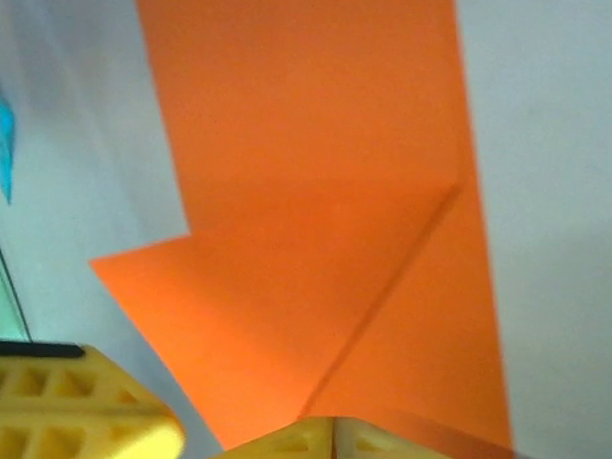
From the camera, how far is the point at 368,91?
0.10m

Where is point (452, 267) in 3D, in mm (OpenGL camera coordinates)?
(27, -7, -94)

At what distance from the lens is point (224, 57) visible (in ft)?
0.43

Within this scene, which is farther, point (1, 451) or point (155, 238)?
point (155, 238)

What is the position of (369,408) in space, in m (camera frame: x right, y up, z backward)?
(0.015, -0.042, -0.121)

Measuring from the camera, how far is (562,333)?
80 mm

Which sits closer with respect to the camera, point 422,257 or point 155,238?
point 422,257

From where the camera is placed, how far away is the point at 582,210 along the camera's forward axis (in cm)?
7.4

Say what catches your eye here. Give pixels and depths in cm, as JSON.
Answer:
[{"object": "paper", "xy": [304, 113], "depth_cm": 11.5}]

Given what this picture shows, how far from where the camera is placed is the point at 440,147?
0.295 ft

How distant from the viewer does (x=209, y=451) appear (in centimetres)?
20.5

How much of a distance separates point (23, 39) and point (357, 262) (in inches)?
8.71

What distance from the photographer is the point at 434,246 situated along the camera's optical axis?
0.314 feet

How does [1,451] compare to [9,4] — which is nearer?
[1,451]

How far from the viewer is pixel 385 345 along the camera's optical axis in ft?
0.37

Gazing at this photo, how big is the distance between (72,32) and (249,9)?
116 mm

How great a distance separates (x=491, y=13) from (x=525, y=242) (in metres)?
0.04
